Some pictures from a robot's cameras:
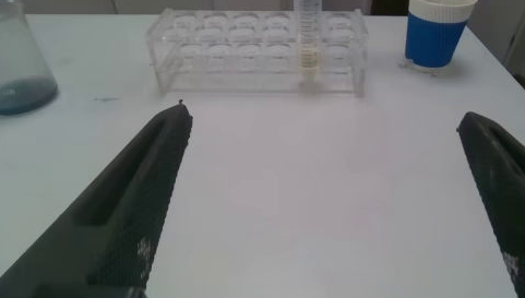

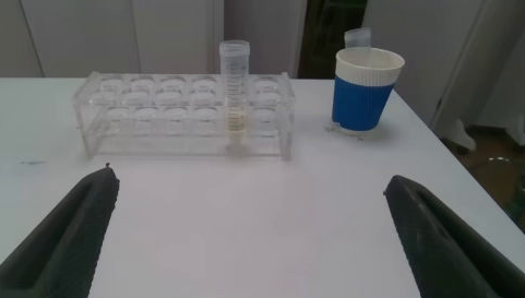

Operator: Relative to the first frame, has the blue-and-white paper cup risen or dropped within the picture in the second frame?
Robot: dropped
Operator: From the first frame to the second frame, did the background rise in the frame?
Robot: no
